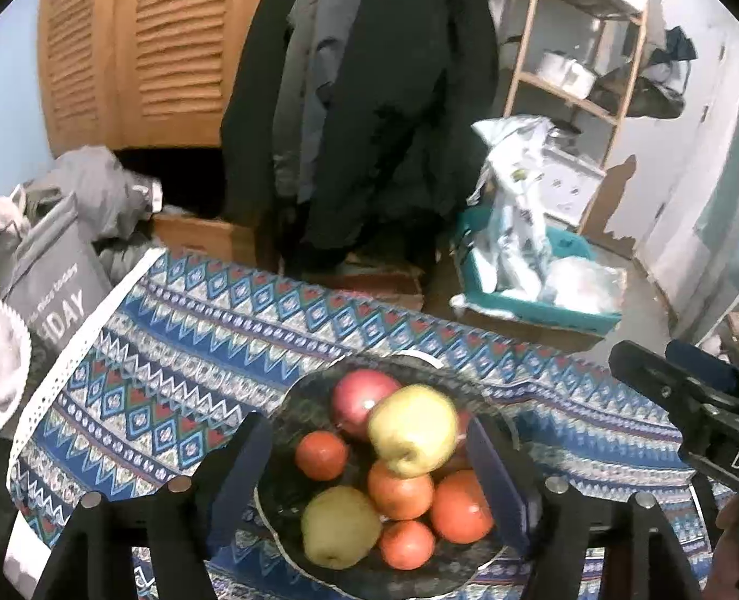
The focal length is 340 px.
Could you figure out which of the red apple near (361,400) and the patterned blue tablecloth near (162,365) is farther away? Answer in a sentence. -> I'd go with the patterned blue tablecloth.
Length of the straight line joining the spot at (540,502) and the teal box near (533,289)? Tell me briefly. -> Somewhere around 58.3 cm.
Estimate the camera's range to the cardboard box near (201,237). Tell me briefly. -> Maybe 77.5 cm.
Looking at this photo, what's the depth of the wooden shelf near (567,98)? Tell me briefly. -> 55.8 cm.
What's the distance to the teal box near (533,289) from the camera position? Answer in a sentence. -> The depth is 57.7 cm.
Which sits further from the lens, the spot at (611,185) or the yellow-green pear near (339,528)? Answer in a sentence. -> That would be the spot at (611,185).
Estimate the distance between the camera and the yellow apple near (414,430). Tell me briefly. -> About 21.3 cm.
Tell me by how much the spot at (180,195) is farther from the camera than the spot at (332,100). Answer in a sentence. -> I'd say 38.3 cm.
